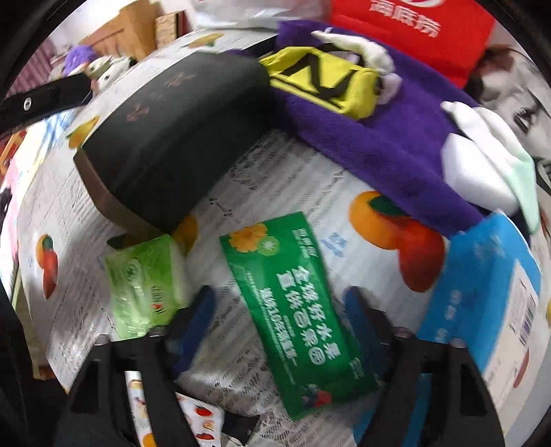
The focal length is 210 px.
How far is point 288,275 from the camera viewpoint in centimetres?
12.0

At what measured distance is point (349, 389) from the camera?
0.10 metres

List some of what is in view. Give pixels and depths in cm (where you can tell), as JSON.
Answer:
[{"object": "dark book", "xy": [172, 137], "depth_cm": 8.2}, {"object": "dark green snack packet", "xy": [296, 302], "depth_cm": 11.5}, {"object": "light green tissue pack", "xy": [144, 282], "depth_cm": 9.3}, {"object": "towel", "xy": [388, 137]}, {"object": "blue tissue box", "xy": [481, 292]}]

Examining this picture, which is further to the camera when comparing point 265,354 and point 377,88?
point 377,88

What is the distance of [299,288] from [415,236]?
0.289 feet

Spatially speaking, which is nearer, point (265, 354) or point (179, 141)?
point (179, 141)

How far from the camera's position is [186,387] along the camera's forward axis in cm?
9.9

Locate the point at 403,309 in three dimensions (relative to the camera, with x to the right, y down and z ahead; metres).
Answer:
(0.080, 0.049, 0.114)

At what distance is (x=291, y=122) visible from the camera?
13.1 centimetres

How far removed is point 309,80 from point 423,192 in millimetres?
126

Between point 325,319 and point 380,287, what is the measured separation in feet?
0.13

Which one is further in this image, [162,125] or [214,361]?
[214,361]

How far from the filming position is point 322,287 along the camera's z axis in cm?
11.7

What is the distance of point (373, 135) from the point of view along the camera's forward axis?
10.6 centimetres

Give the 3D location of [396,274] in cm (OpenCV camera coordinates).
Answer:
(7.5, 2.6, 12.0)

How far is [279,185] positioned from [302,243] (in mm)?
42

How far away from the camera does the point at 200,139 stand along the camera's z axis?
9.6 centimetres

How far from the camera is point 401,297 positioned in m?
0.12
